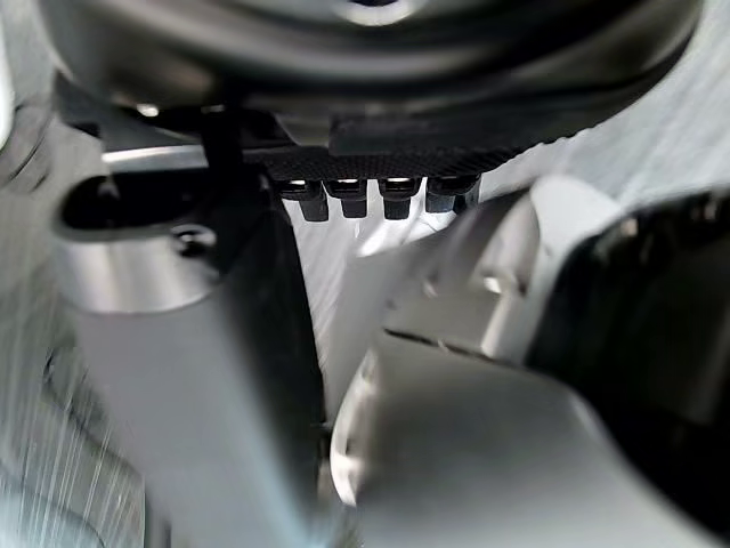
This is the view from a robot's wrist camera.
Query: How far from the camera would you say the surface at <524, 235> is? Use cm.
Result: It's roughly 9.6 cm from the lens.
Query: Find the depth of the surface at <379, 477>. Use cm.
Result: Roughly 8.9 cm.
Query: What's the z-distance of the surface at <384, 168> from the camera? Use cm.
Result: The depth is 8.3 cm.
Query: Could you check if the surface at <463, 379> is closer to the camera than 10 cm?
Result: yes
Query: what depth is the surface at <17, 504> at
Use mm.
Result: Roughly 913 mm.
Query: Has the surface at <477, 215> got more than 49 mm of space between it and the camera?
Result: yes
